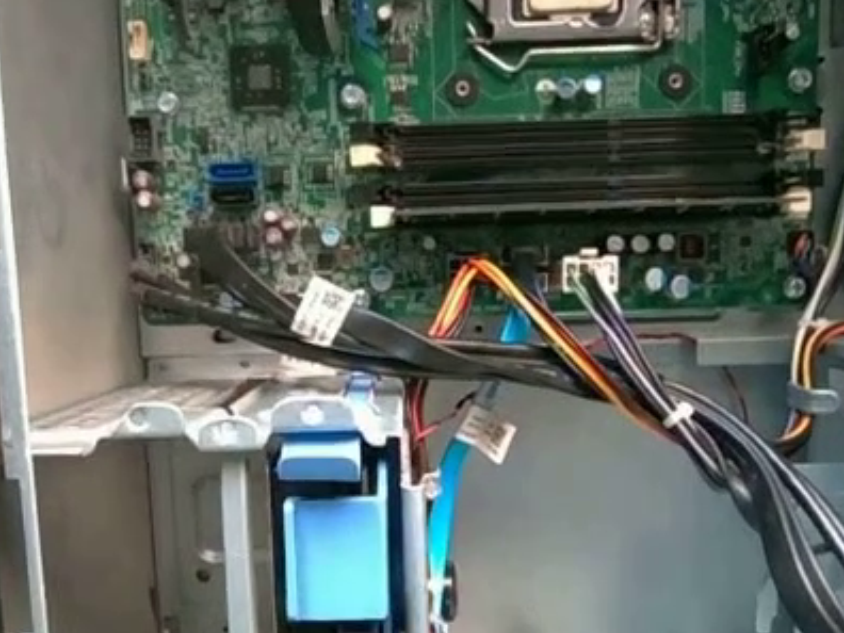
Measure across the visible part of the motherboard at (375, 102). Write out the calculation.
Actual size ≈ 24.4 cm
Edges: (126, 102), (817, 102)
Apparent size = 817 − 126 = 691 px
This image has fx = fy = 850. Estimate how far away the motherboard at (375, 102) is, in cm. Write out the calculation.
Depth = focal length × actual size ÷ apparent size = 850 × 24.4 ÷ 691 = 30.0 cm
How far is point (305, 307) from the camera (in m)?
0.24
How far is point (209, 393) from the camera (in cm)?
26.2
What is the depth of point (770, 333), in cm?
31.5
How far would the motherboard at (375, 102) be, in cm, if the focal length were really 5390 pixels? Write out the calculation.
Depth = focal length × actual size ÷ apparent size = 5390 × 24.4 ÷ 691 = 190.3 cm
